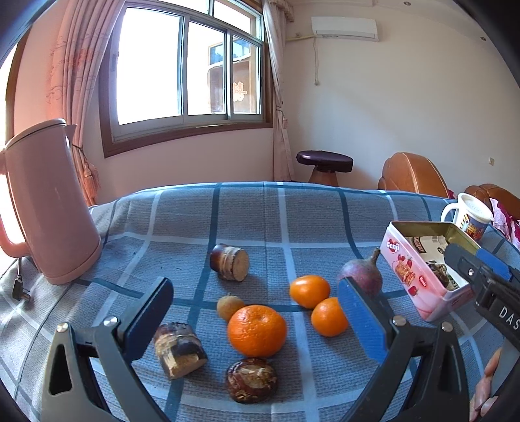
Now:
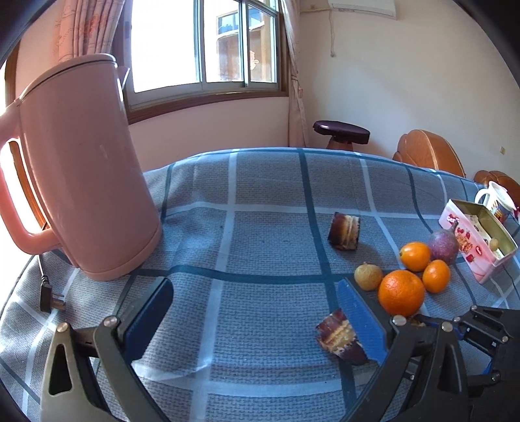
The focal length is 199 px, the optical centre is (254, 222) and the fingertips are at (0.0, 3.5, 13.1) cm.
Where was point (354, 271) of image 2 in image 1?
[218, 302]
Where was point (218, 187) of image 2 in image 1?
[143, 220]
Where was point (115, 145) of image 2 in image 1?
[65, 189]
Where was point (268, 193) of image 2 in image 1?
[177, 226]
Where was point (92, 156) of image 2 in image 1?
[48, 197]
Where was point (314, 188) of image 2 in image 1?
[221, 221]
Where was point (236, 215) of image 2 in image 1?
[150, 245]
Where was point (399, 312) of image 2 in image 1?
[240, 349]
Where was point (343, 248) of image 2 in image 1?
[225, 278]
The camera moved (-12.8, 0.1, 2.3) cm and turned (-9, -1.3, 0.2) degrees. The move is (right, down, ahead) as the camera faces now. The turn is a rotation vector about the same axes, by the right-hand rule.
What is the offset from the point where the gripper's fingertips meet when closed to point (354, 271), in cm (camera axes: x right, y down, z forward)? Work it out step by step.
In image 1: (218, 302)
Lens distortion: too large to triangulate
Estimated depth ≈ 18.4 cm
Right of the camera ≈ 10.4 cm
Down from the camera ≈ 5.2 cm
Offset = (right, down, depth) - fingertips = (10.4, 5.2, 18.4) - (0.0, 3.5, 13.1) = (10.4, 1.7, 5.3) cm
Between the fingers? no
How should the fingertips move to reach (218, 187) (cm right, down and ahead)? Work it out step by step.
In image 1: (143, 220)
Lens distortion: too large to triangulate
Estimated depth ≈ 27.1 cm
Right of the camera = (x - centre x) · depth / focal length = (218 - 254) · 27.1 / 199 = -4.9 cm
Down from the camera = (y - centre y) · depth / focal length = (187 - 222) · 27.1 / 199 = -4.8 cm
Offset = (right, down, depth) - fingertips = (-4.9, -4.8, 27.1) - (0.0, 3.5, 13.1) = (-4.9, -8.3, 14.0) cm
Between the fingers? no
